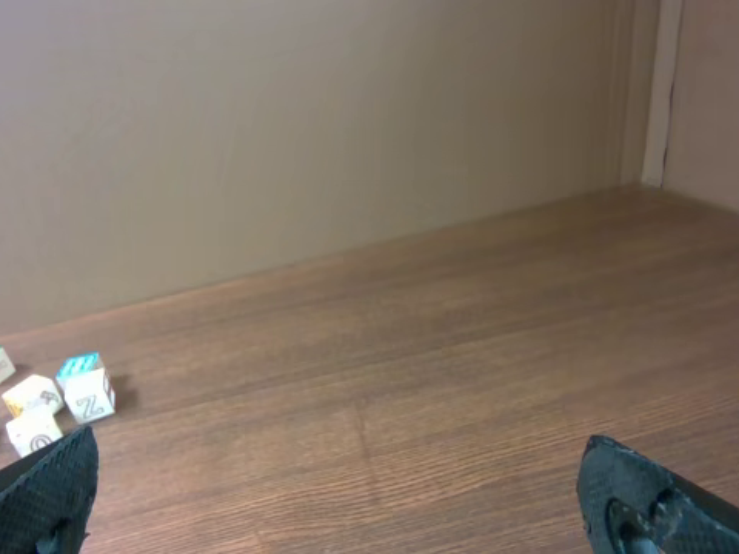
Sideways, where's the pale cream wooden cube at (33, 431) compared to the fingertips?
23.5 centimetres to the left
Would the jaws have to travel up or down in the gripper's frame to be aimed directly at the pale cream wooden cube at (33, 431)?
down
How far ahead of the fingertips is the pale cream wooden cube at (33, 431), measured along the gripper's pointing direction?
22.1 centimetres
